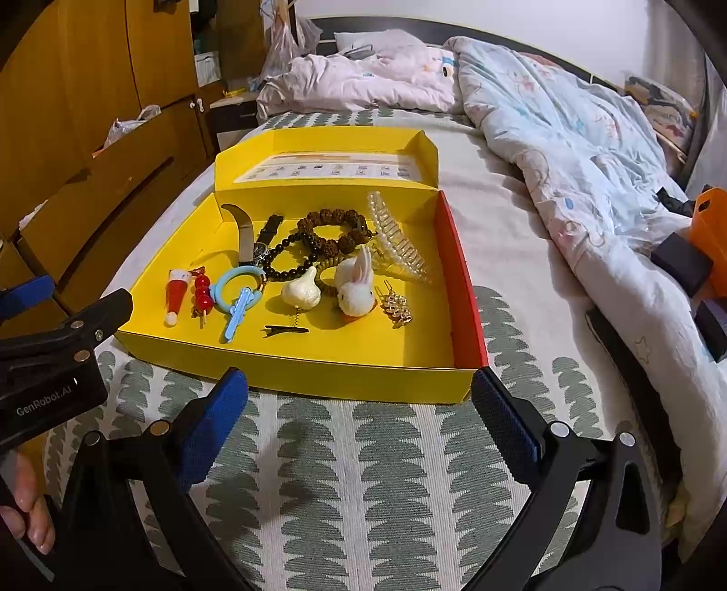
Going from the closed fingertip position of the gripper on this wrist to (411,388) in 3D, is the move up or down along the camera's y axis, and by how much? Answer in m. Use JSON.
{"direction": "down", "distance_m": 0.028}

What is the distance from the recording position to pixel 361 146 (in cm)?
52.7

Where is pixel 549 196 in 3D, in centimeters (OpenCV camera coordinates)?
(30.4, -15.4, 35.6)

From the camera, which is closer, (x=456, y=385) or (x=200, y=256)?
(x=456, y=385)

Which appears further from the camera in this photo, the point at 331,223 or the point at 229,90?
the point at 229,90

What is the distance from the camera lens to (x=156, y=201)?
93.9cm

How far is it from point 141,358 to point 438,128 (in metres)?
0.811

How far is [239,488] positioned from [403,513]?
0.126 meters

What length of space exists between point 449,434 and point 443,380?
0.054 m

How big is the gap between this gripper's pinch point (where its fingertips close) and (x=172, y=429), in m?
0.087

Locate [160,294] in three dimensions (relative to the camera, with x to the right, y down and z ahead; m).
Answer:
(-0.231, 0.003, 0.269)

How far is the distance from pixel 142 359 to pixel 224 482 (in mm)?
155

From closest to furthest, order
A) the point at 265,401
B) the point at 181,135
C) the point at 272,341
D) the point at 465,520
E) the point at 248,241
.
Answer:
the point at 465,520 < the point at 265,401 < the point at 272,341 < the point at 248,241 < the point at 181,135

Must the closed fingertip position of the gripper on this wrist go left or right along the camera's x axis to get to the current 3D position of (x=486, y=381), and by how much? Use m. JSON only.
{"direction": "right", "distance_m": 0.047}

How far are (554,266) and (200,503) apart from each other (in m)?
0.473

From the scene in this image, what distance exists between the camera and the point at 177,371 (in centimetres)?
23.0

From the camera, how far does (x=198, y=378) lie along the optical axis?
23.1 cm

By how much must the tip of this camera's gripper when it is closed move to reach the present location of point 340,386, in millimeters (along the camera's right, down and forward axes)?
(-14, 29, 61)

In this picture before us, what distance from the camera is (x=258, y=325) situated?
25.3 cm

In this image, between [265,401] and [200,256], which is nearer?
[265,401]

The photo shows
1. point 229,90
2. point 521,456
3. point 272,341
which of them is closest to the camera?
point 521,456

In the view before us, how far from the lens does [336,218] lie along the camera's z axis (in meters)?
0.358

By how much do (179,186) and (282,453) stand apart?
1.360m

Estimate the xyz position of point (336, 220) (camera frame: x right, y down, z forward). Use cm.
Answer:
(-3.0, -9.4, 35.9)

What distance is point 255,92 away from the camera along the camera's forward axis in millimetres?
1215

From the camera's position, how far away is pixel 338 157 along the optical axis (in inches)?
18.07

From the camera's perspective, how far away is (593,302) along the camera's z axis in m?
0.274
